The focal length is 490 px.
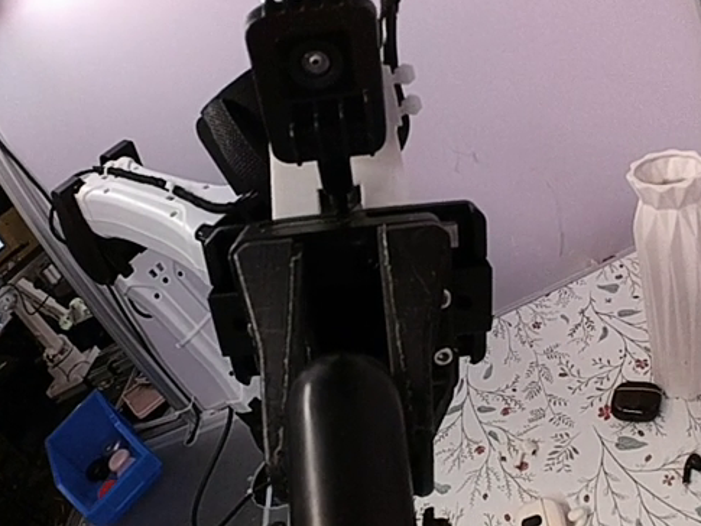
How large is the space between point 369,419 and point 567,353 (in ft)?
1.75

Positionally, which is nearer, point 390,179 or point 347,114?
point 347,114

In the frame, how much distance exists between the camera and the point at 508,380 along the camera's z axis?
0.56 meters

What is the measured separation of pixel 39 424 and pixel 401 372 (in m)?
3.98

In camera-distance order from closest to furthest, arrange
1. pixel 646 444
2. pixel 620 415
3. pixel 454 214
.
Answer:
pixel 454 214 → pixel 646 444 → pixel 620 415

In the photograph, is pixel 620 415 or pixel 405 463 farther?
pixel 620 415

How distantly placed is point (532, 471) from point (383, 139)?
16.59 inches

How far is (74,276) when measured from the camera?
671 mm

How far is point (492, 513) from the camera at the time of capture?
0.42 metres

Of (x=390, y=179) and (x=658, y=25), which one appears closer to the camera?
(x=390, y=179)

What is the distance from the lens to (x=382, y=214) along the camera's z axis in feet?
0.57

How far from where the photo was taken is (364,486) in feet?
0.26

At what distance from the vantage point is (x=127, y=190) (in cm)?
37.0

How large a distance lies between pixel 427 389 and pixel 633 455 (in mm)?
403

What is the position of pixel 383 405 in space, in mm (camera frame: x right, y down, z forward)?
(6, 26, 89)

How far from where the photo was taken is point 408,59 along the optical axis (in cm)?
58.6

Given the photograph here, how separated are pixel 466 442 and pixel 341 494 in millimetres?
482

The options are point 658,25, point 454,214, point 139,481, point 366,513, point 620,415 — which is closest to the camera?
point 366,513

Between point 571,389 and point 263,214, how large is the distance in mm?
411

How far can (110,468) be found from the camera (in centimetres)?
77.2

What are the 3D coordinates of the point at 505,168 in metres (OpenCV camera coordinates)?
(0.213, -0.132, 0.653)

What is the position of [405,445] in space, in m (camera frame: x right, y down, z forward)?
(0.010, 0.034, 0.088)

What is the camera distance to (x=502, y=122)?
0.62 metres
